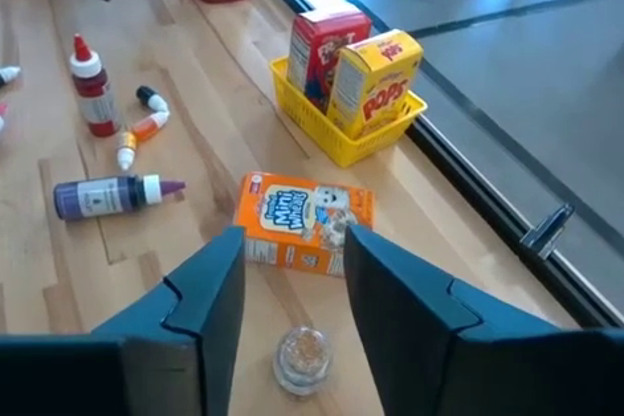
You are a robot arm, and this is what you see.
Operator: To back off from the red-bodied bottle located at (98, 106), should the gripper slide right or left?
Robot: right
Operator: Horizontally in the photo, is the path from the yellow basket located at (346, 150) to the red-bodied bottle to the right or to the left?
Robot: left
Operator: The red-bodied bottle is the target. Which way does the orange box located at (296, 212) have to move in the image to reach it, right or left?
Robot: left
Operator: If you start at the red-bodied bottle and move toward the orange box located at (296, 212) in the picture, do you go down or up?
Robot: down
